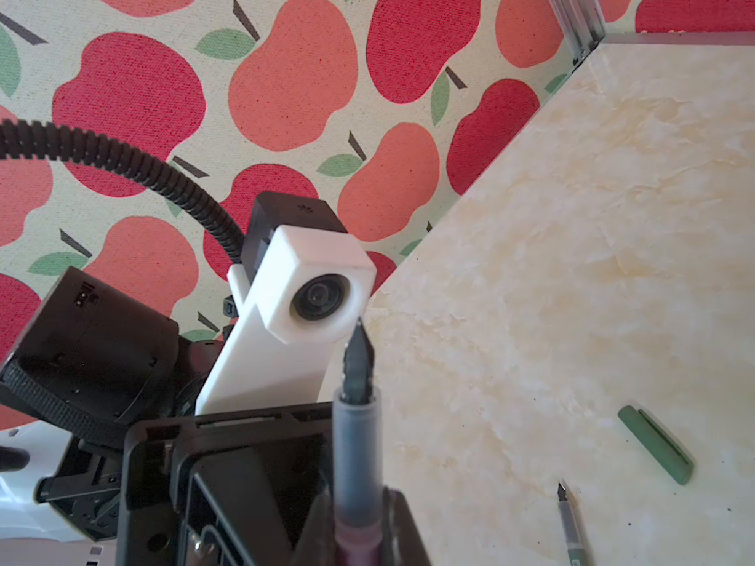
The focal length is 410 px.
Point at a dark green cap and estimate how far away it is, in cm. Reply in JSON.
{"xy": [664, 448], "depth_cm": 29.6}
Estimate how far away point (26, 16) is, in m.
0.42
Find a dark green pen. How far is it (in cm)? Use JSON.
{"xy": [578, 559], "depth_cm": 29.7}
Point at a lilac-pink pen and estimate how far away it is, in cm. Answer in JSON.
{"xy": [357, 402], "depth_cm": 8.1}
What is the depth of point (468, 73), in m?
0.61
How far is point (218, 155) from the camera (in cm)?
54.0
